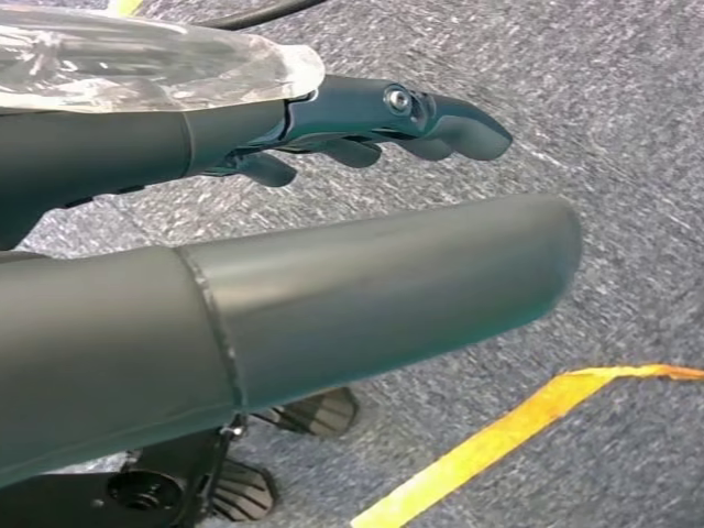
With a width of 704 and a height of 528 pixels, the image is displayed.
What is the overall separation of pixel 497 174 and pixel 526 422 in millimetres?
353

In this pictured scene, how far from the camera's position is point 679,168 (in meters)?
0.625

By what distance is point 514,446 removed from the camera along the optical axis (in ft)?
2.152

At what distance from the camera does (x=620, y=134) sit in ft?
2.103

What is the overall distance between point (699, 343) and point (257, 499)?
0.641 meters

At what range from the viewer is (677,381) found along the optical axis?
61.6 centimetres

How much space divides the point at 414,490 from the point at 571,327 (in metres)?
0.322

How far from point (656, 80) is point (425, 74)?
31.6cm

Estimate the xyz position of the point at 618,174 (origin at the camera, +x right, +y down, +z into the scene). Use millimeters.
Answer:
(368, -124, 641)

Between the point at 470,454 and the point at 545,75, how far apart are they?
55.0cm

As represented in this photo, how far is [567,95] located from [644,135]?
4.64 inches

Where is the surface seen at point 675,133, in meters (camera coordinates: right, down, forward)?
(0.439, -0.177, 0.626)

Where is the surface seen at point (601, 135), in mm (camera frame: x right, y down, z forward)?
(346, -178, 646)

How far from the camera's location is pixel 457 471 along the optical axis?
0.666 m

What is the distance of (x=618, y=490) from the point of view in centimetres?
62.5

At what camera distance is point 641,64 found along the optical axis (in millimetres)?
636

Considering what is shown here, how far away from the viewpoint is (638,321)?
62.9 centimetres

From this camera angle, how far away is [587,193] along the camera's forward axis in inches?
25.52
